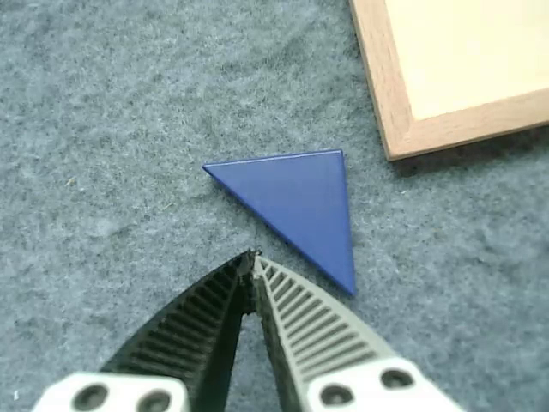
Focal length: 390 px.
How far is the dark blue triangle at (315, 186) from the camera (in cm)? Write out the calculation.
True size ≈ 3.2 cm
Endpoints: (277, 232), (342, 155)
Size in the image = √((342 − 277)² + (232 − 155)²) = 101 px
Depth = focal length × true size / size in the image = 390 × 3.2 / 101 = 12.4 cm
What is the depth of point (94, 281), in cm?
14.2
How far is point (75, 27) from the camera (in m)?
0.15
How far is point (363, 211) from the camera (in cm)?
12.8
